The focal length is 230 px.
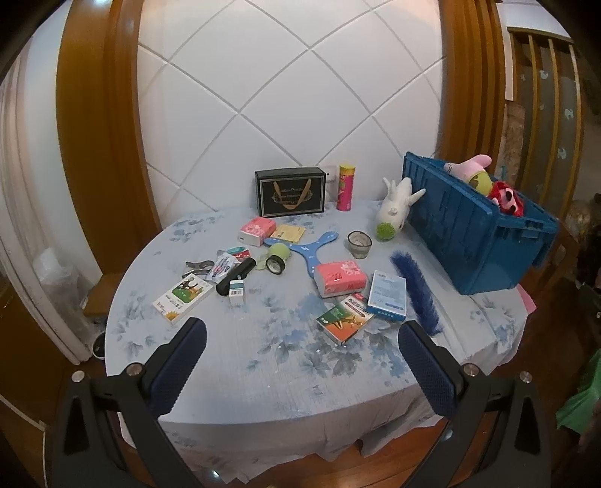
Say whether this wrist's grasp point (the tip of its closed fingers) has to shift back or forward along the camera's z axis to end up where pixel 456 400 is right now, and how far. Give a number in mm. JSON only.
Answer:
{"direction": "back", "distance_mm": 75}

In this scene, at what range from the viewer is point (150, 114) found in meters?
0.698

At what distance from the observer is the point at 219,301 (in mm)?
576

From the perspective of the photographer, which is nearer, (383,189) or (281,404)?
(281,404)

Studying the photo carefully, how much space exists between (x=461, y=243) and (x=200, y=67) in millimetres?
1123

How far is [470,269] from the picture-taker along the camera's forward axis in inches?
20.12

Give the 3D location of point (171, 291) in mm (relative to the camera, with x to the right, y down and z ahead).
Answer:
(-363, 106, 576)

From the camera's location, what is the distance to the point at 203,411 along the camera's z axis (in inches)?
13.25

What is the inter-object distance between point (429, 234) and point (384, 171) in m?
0.514

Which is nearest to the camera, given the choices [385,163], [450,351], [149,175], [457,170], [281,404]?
[281,404]

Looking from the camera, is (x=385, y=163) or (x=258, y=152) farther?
(x=385, y=163)

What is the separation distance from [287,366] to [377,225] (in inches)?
22.01

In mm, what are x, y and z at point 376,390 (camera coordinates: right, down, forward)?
(150, 269, 379)

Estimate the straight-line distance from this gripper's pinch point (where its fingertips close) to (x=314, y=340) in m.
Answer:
0.389

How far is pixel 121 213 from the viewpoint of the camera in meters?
0.787

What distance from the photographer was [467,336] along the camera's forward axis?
1.495 ft

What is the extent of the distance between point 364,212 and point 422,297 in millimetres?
544

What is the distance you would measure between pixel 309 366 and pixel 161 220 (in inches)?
38.46

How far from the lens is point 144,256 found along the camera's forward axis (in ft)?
2.404

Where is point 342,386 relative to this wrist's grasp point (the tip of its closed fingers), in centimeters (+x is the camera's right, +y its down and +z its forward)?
(8.4, 22.3, 26.4)

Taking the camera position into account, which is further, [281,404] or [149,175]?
[149,175]

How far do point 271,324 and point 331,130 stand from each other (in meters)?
0.846

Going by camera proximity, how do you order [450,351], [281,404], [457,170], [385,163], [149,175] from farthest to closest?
[385,163] > [149,175] > [457,170] > [450,351] > [281,404]

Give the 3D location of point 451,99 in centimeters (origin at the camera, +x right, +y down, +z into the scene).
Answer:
(77.6, -79.1, 79.2)

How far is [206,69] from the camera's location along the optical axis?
2.157 feet

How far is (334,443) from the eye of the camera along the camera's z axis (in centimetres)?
48.8

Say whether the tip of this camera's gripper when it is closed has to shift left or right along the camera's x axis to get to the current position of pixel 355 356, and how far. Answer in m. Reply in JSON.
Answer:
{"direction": "right", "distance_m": 0.118}
